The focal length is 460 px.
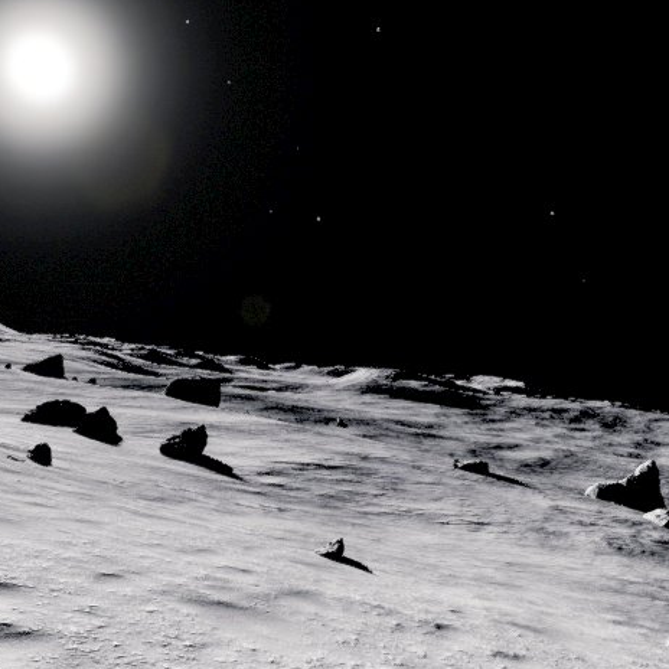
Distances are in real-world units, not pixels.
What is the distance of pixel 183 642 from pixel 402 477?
30630 millimetres

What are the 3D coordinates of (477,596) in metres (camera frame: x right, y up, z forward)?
(3.17, -5.91, 9.87)

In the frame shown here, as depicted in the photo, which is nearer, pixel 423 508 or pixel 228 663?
pixel 228 663

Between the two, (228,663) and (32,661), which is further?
(228,663)

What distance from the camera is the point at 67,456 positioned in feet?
56.5

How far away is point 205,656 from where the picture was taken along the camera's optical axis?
365 centimetres

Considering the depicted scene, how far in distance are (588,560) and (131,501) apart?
1732 cm

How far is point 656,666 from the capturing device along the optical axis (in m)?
7.02

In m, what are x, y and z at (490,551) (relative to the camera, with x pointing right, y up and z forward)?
(5.68, -8.11, 16.44)

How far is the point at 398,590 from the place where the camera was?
8.62m

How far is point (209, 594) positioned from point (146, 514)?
5663 mm

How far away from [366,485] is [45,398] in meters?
57.1

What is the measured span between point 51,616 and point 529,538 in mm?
21428

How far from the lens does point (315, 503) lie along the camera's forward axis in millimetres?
19825

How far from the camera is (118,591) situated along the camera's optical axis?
4.70m

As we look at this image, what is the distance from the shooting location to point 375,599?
293 inches

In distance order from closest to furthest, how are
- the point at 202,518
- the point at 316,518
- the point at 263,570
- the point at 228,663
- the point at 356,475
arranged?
the point at 228,663, the point at 263,570, the point at 202,518, the point at 316,518, the point at 356,475

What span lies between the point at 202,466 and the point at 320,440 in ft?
85.1

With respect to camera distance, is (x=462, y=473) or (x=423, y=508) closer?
(x=423, y=508)

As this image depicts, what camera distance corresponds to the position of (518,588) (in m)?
11.6

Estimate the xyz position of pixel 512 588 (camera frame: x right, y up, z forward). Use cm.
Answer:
(456, -667, 1149)

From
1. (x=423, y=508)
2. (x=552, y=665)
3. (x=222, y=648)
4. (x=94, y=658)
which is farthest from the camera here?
(x=423, y=508)

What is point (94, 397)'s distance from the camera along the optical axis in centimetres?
7490
